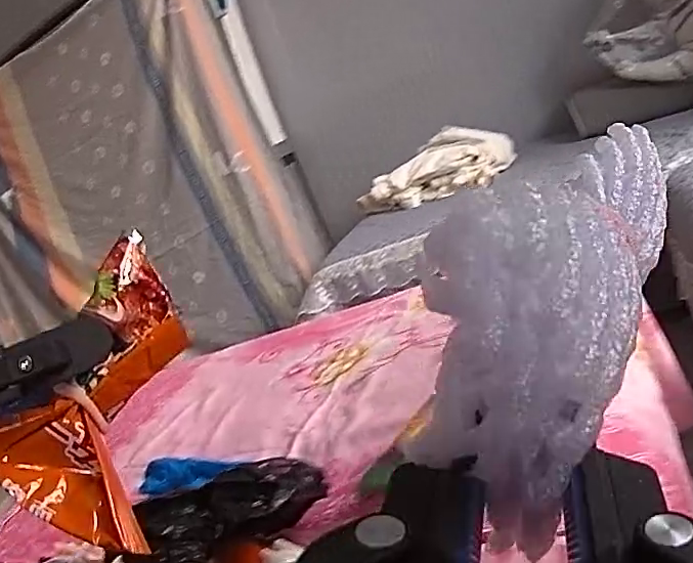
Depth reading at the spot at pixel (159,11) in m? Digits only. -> 2.00
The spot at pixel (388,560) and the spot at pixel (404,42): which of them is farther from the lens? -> spot at pixel (404,42)
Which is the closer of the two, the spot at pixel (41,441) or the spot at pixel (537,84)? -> spot at pixel (41,441)
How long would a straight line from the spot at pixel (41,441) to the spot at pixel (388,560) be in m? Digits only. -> 0.18
